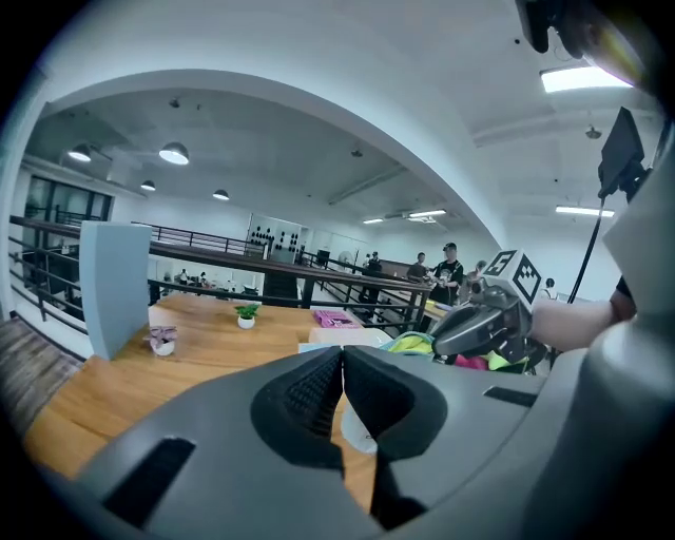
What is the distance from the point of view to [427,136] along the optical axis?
3.929 ft

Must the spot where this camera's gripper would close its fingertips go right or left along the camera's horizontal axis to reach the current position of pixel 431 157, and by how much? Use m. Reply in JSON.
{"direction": "right", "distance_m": 0.903}

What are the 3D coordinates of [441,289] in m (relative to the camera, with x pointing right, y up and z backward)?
(1.572, -0.324, -2.199)

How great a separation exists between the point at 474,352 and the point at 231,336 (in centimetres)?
63.8

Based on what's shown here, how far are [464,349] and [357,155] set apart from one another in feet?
9.611

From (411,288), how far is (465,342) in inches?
53.21

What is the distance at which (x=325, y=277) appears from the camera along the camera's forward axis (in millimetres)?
1027

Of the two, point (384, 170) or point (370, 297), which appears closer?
point (370, 297)

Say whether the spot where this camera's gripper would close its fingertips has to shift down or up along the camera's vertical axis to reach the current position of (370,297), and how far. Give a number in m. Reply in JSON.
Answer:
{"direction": "down", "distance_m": 0.393}

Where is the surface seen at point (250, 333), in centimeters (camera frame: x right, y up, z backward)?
(-32.5, -24.0, -51.5)

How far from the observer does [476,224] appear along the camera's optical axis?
2073mm

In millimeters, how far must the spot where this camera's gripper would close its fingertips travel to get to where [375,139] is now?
1507

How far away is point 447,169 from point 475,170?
38.35 inches

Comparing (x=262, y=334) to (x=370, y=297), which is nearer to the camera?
(x=262, y=334)

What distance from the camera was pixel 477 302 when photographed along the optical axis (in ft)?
0.665

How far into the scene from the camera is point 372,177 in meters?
3.716

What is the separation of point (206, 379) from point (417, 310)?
6.157 ft

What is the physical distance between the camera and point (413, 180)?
10.933 ft

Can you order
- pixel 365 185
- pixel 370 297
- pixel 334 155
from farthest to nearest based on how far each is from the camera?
pixel 365 185 → pixel 334 155 → pixel 370 297

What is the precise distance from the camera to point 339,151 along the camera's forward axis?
293.3 cm

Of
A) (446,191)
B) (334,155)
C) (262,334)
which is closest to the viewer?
(262,334)

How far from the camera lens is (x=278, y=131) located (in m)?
2.418

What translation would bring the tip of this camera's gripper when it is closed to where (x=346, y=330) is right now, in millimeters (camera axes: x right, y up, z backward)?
(21, -197, -505)

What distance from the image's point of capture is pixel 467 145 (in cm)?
156.7

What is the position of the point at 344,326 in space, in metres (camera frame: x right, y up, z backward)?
(0.024, -0.272, -0.721)

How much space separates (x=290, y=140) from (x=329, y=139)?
85.1 centimetres

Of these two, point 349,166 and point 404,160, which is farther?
point 349,166
